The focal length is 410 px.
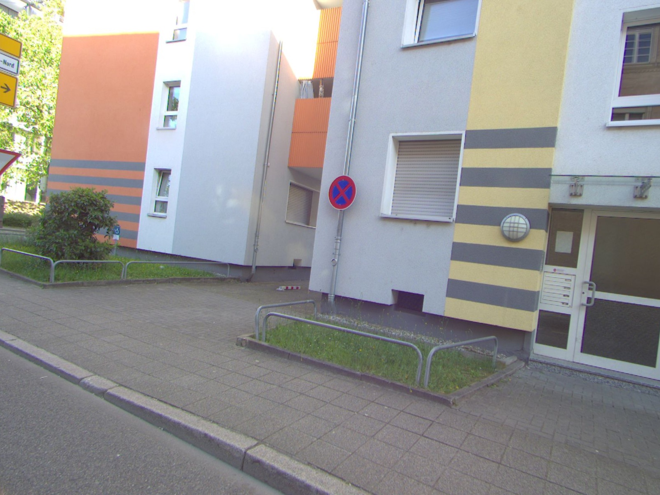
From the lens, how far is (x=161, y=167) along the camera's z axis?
44.9ft

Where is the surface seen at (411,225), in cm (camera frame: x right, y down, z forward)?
(134, -34, 662)

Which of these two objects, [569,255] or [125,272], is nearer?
[569,255]

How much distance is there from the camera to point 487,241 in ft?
19.6

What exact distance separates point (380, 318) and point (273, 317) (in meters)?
1.97

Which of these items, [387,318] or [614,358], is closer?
[614,358]

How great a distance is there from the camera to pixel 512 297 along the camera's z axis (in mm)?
5718

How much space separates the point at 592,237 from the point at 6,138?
114 ft

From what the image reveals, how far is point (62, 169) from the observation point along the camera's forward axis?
16137mm

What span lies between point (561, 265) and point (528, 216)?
884 mm

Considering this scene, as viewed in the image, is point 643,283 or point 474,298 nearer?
point 474,298

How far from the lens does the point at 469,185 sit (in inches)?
242

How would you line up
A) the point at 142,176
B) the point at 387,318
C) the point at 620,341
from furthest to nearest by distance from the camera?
the point at 142,176, the point at 387,318, the point at 620,341

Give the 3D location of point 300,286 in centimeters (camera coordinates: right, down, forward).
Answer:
(-93, 122, 1305)

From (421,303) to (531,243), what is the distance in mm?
1989

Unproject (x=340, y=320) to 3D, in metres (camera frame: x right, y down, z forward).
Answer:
(0.19, 1.24, 7.14)

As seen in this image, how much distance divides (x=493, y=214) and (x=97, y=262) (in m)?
8.87

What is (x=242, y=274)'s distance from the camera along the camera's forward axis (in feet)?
40.1

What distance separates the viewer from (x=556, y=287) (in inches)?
229

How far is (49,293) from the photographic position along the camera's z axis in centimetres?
784

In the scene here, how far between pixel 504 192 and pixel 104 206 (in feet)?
27.8

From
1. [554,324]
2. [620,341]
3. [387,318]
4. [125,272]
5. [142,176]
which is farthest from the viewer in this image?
[142,176]

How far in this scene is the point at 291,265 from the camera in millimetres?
14142
